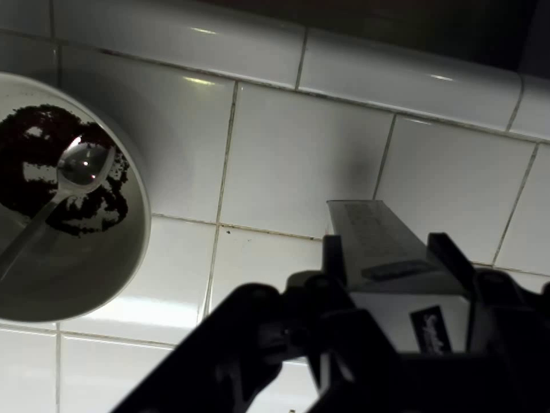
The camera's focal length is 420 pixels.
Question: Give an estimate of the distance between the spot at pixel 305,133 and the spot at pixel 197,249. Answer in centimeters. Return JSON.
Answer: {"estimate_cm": 12}

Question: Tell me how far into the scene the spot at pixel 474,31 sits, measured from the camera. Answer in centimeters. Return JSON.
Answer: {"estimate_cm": 103}

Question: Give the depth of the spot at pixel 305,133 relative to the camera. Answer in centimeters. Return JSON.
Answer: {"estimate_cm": 29}

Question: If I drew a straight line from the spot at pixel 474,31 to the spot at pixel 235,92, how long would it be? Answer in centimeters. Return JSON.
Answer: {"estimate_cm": 99}

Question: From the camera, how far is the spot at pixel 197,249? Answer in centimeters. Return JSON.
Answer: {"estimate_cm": 32}

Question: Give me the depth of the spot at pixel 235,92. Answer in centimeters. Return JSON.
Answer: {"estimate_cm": 28}

